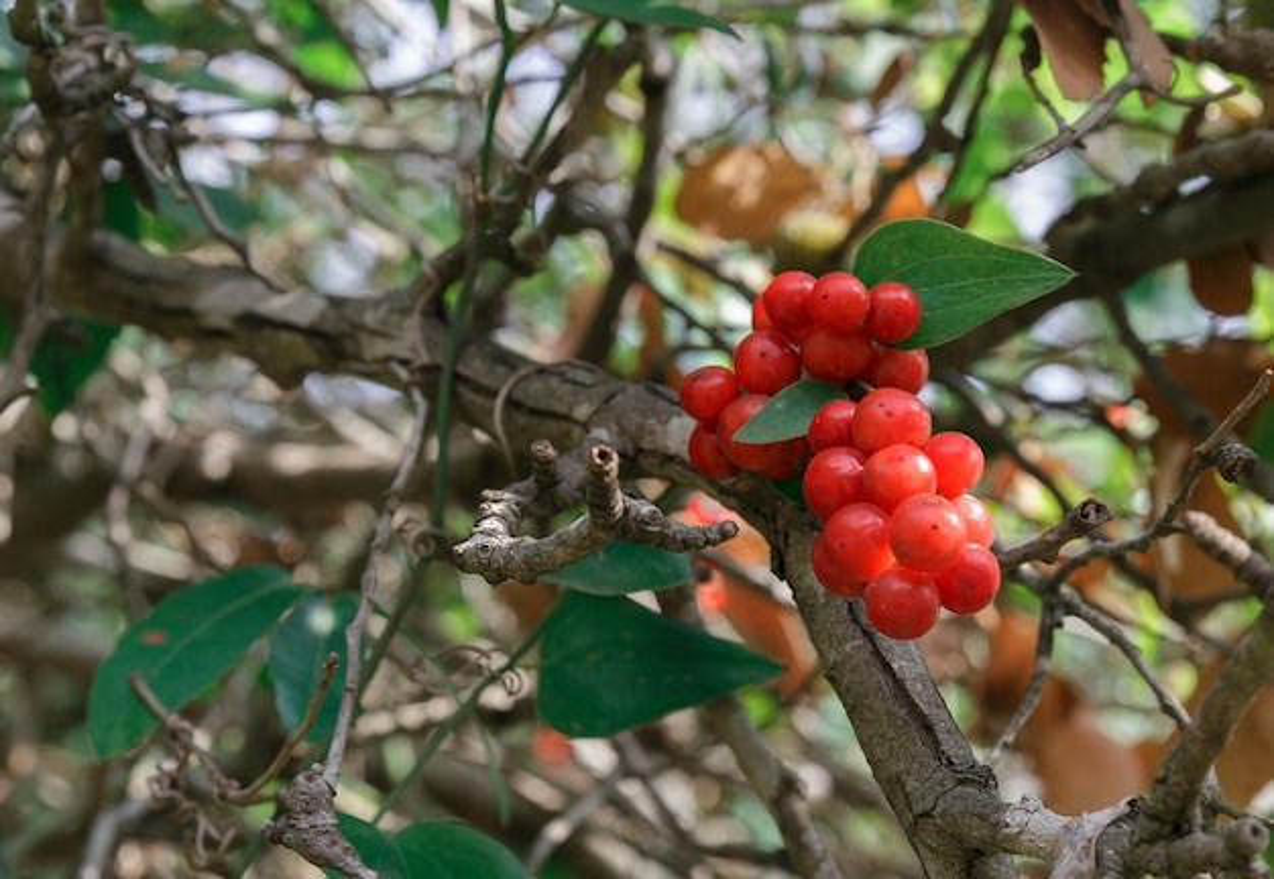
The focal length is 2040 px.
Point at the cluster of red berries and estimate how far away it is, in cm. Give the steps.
Position in the image: (855, 448)
Opposite edges: (762, 294), (953, 611)
Size in pixels = √((953 - 762)² + (611 - 294)²) = 370 px
True size ≈ 3.9 cm
Depth = focal length × true size / size in pixels = 2040 × 3.9 / 370 = 21.5 cm
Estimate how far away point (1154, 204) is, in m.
0.32
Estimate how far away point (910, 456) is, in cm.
20.8
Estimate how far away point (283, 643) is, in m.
0.27
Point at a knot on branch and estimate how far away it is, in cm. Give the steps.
Position in the image: (583, 532)
Opposite edges: (456, 544), (737, 525)
Size in pixels = √((737 - 456)² + (544 - 525)²) = 282 px
True size ≈ 2.8 cm
Depth = focal length × true size / size in pixels = 2040 × 2.8 / 282 = 20.3 cm
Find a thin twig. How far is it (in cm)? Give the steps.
Position in the image: (369, 591)
Opposite edges: (328, 782), (418, 391)
Size in pixels = √((418 - 328)² + (782 - 391)²) = 401 px
True size ≈ 4.5 cm
Depth = focal length × true size / size in pixels = 2040 × 4.5 / 401 = 22.9 cm
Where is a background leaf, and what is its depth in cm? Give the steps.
Position in the image: (631, 666)
Opposite edges: (540, 666), (780, 666)
Size in pixels = 780 - 540 = 240 px
True size ≈ 3.1 cm
Depth = focal length × true size / size in pixels = 2040 × 3.1 / 240 = 26.4 cm
